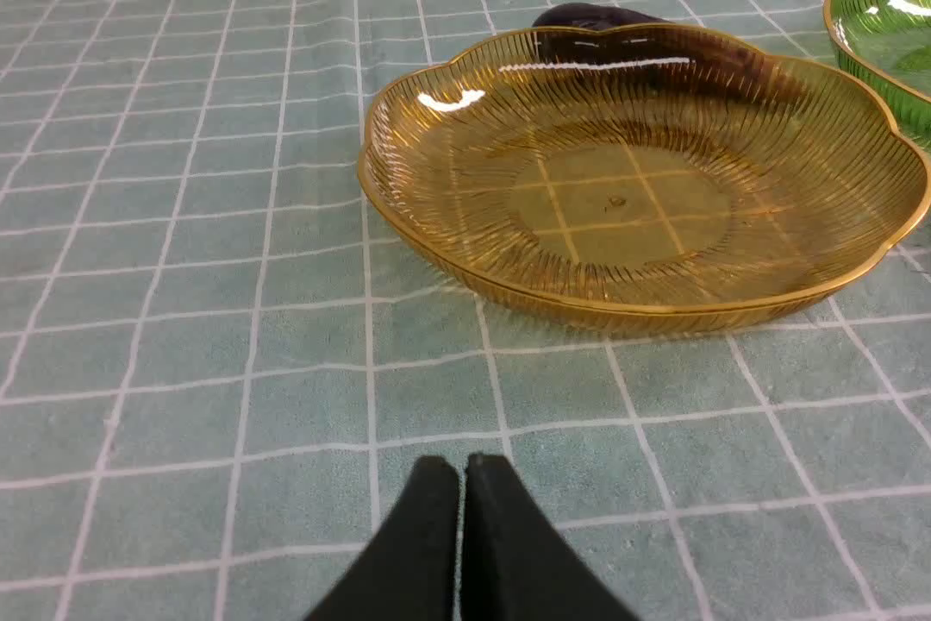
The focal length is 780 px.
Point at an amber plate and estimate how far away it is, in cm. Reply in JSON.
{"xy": [442, 259], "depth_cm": 30.0}
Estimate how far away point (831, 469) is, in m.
0.261
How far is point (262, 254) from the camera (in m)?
0.359
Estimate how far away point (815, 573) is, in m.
0.234
